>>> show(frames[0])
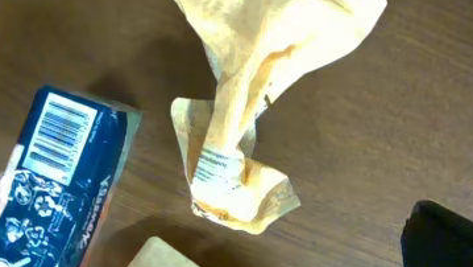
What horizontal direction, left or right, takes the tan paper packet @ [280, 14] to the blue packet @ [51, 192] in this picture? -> Left.
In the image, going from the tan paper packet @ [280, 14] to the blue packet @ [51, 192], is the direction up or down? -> Down.
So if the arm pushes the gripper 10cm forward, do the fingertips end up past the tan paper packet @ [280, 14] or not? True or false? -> False.
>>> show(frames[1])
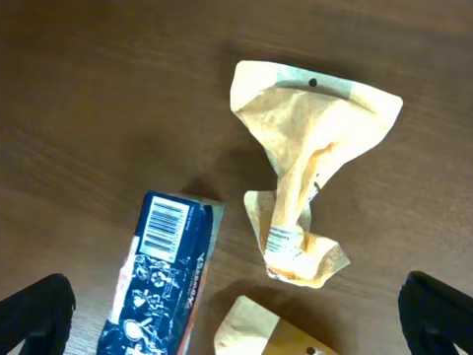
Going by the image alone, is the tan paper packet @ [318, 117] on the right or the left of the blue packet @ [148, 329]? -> Right.
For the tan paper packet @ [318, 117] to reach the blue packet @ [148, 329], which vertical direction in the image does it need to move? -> Down.
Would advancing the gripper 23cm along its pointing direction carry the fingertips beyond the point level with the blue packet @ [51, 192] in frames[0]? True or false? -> True.
